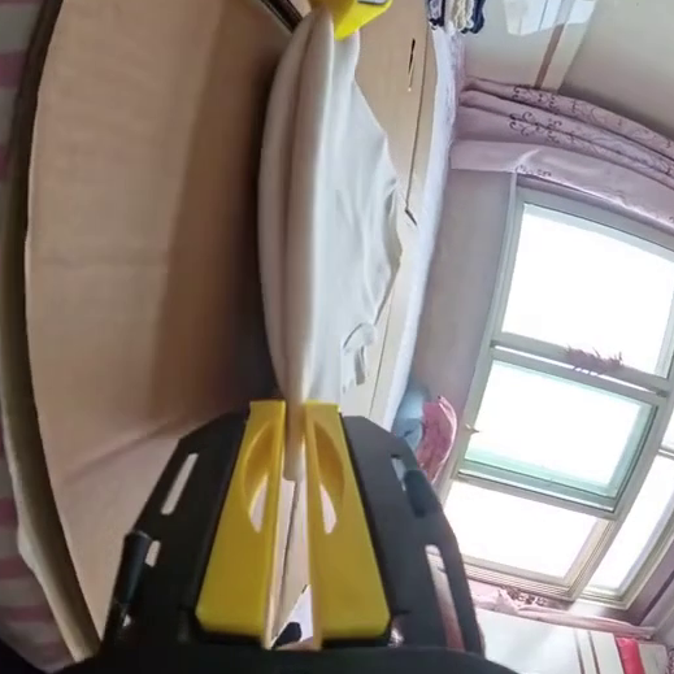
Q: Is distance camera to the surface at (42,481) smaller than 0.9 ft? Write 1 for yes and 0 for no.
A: 1
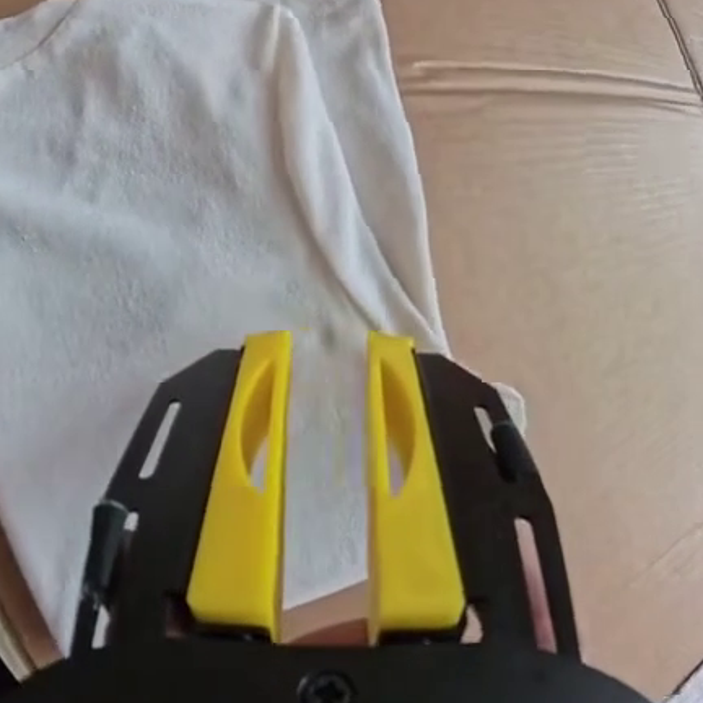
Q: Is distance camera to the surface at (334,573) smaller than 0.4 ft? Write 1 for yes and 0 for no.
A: 0
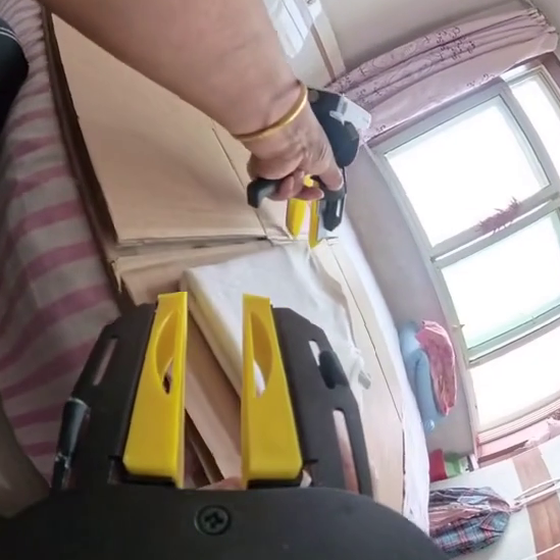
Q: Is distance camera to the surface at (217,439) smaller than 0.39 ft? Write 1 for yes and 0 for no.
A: 0
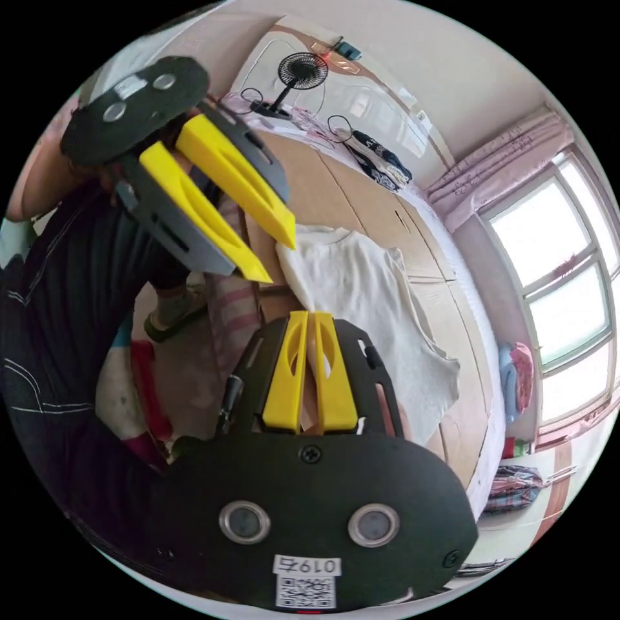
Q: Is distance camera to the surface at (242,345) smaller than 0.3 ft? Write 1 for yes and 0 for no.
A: 0
